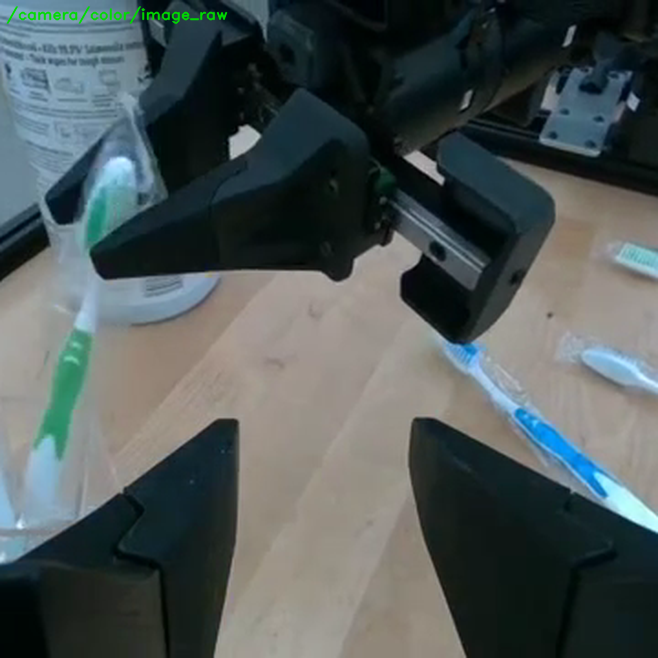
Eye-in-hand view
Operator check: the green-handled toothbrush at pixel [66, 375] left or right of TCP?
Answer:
Left.
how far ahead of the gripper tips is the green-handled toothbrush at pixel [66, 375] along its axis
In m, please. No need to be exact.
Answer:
Approximately 0.10m.
